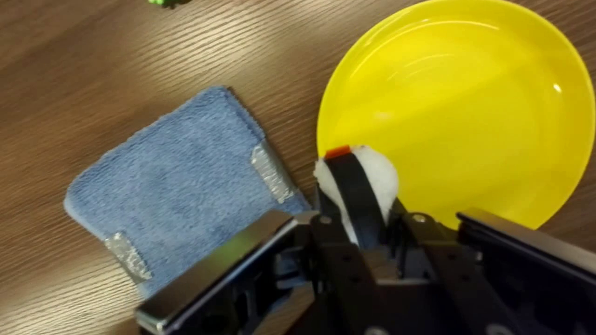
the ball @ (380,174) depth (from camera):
15.1 cm
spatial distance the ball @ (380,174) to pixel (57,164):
28.9 cm
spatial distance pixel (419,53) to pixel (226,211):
18.6 cm
